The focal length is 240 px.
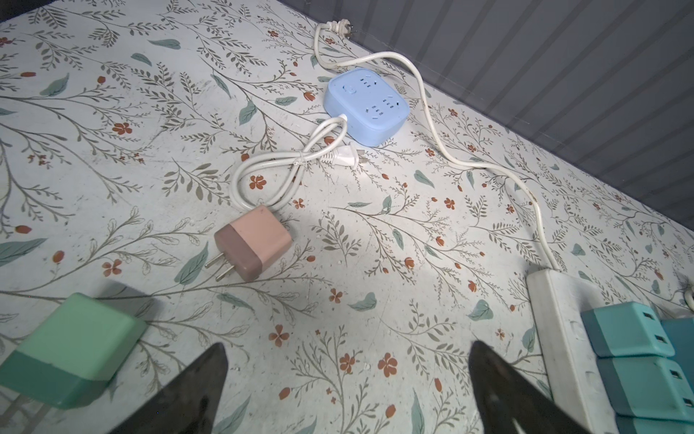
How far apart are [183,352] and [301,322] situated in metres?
0.08

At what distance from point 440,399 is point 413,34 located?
50.9 centimetres

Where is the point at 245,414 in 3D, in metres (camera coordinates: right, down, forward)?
(-0.068, 0.123, 0.163)

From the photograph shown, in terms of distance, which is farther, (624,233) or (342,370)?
(624,233)

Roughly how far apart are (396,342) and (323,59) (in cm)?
38.1

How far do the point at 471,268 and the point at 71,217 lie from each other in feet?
1.20

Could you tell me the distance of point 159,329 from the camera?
0.554ft

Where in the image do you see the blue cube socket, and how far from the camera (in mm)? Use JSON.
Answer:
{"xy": [366, 107], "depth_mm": 307}

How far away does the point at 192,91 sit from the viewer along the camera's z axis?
0.27 metres

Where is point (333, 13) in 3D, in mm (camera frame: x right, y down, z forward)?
(-26, -351, 451)

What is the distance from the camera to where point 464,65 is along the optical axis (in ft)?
1.47

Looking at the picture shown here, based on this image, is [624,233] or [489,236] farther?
[624,233]

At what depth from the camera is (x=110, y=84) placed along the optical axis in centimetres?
24.4

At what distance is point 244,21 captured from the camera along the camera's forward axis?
36.0 centimetres

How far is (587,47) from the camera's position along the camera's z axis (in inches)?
15.01

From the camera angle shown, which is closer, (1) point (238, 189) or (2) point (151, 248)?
(2) point (151, 248)

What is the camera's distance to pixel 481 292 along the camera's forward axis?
10.60 inches

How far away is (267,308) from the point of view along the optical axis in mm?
196
